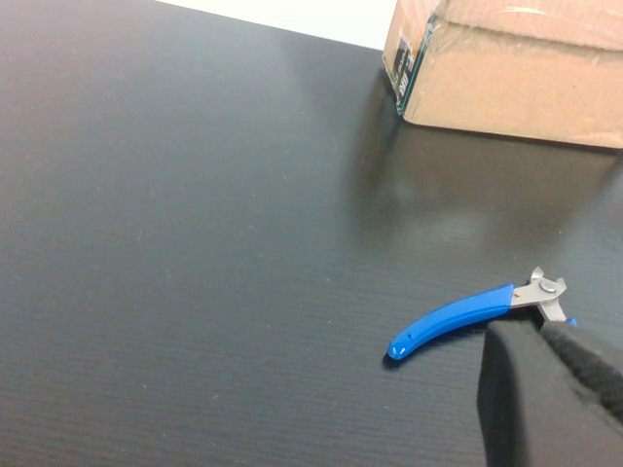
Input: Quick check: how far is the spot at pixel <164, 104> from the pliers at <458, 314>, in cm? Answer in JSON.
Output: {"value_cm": 24.0}
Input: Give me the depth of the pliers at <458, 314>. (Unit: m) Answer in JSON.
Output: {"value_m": 0.274}
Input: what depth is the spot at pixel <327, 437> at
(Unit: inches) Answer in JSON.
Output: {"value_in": 9.1}
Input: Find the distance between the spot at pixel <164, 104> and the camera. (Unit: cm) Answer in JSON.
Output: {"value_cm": 39.4}
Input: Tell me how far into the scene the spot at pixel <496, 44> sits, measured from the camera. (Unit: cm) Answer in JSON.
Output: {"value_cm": 39.4}
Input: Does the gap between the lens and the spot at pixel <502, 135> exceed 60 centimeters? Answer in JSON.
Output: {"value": false}
